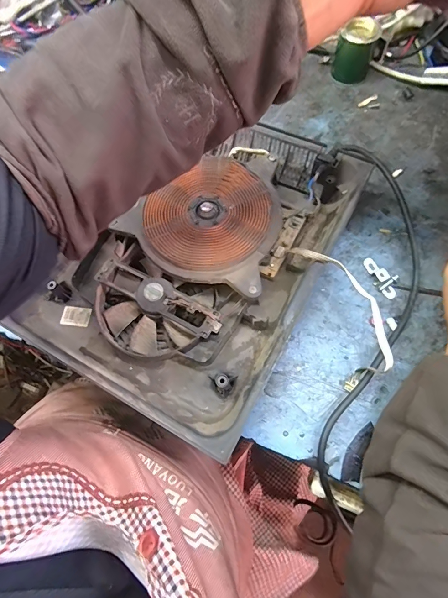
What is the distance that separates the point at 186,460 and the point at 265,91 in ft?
1.110

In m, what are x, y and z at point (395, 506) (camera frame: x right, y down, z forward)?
(0.130, 0.157, 0.265)

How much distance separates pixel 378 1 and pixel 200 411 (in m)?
0.330

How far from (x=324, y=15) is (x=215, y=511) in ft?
1.332

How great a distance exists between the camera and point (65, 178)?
220 millimetres

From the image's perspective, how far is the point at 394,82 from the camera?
501mm

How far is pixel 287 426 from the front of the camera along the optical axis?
33.7cm

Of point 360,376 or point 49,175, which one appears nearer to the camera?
point 49,175

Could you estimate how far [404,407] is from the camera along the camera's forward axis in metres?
0.293

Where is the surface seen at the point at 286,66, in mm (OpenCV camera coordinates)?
(37, -136, 205)

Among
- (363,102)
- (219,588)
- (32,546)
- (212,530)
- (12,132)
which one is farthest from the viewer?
(363,102)

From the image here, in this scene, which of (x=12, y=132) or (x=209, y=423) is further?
(x=209, y=423)

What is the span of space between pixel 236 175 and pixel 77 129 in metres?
0.216

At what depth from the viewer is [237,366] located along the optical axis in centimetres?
34.2

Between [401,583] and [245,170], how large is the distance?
387 mm

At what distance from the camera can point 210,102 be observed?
215 millimetres

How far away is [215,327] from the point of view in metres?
0.339

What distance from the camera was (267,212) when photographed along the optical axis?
1.210ft

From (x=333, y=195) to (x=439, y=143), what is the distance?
180 millimetres

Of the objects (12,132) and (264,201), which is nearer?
(12,132)

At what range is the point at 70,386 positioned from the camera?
18.48 inches

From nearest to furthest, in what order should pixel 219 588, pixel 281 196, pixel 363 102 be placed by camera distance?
pixel 219 588 < pixel 281 196 < pixel 363 102

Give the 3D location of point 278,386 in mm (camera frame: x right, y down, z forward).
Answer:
(55, 88, 351)
